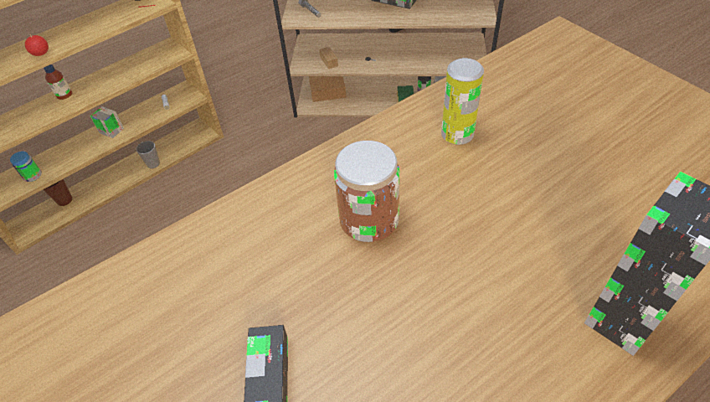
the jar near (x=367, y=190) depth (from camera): 26.6 in
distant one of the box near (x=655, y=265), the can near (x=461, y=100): the can
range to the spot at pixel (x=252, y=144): 87.9 in
